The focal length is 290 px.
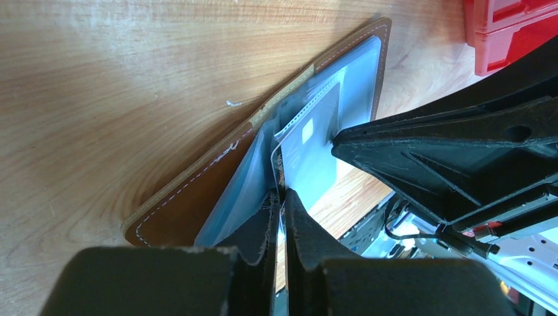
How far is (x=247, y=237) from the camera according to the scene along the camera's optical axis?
0.084 metres

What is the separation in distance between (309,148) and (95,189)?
3.78 inches

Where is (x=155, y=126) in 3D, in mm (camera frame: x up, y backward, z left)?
(11, -89, 40)

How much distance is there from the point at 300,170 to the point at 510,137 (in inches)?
3.67

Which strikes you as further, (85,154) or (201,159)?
(201,159)

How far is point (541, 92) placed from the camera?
0.125 metres

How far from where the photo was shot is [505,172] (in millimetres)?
136

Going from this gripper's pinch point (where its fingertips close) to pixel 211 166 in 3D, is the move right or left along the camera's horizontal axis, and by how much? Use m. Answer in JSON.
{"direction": "left", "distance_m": 0.028}

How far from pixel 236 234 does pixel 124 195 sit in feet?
0.131

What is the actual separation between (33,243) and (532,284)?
0.514 m

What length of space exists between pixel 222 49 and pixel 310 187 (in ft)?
0.335

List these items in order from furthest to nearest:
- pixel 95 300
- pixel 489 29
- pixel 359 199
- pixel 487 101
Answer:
1. pixel 359 199
2. pixel 489 29
3. pixel 487 101
4. pixel 95 300

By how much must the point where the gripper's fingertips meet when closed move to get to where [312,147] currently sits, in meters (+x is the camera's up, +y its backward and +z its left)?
(0.025, -0.001, -0.016)

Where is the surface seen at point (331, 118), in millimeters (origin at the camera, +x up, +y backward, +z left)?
(23, -152, -26)

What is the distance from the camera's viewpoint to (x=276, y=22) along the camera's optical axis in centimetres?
10.3

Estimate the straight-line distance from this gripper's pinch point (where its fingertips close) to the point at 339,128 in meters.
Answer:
0.052

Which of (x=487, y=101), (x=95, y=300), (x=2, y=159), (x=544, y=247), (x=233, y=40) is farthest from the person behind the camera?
(x=544, y=247)

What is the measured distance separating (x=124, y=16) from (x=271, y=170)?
0.085m

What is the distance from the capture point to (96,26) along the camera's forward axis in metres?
0.065

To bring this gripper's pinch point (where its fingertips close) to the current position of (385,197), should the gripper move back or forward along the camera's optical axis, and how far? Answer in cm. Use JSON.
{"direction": "forward", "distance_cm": 25.8}

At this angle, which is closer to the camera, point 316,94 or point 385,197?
point 316,94

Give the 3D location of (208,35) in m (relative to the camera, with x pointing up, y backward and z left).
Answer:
(0.038, -0.086, 0.023)

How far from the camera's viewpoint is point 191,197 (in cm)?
11.4

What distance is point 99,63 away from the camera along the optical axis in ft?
0.226

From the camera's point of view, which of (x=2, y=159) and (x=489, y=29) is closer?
(x=2, y=159)

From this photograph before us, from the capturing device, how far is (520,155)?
0.426 feet

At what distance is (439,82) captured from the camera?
0.319 meters
